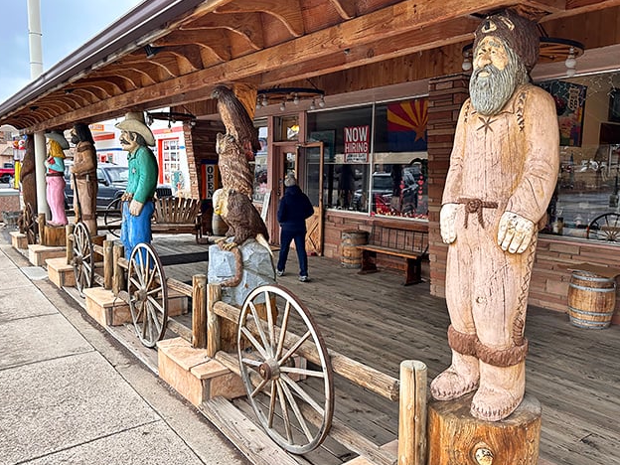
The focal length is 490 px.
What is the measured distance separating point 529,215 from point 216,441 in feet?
7.13

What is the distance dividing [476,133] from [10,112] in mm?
7061

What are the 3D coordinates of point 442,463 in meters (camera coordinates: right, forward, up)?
(0.53, 1.98, -0.93)

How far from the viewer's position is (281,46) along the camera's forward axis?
3.11 metres

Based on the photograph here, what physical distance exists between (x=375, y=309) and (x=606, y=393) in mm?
2374

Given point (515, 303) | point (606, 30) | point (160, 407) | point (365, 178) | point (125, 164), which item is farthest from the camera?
point (125, 164)

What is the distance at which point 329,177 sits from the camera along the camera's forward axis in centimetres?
843

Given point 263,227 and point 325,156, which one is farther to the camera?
point 325,156

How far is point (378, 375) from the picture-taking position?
2.14 metres

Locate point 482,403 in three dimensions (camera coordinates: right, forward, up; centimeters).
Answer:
(69, 196, -68)

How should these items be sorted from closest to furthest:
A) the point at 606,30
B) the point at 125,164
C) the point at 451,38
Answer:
the point at 451,38
the point at 606,30
the point at 125,164

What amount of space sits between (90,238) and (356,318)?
2.98 metres

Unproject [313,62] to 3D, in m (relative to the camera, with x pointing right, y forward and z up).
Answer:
(0.02, 3.46, 1.19)

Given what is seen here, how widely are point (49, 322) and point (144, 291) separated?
168cm

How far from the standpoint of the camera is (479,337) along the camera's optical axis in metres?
2.02

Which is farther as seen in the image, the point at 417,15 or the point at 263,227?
the point at 263,227

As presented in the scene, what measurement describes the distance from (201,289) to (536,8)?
2.52m

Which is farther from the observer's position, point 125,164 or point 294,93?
point 125,164

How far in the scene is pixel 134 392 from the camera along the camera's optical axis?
11.6 feet

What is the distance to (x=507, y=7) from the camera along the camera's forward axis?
6.37 ft

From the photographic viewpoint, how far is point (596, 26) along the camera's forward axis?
446 centimetres

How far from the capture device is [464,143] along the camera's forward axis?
2.08 m

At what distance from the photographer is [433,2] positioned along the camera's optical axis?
2107mm
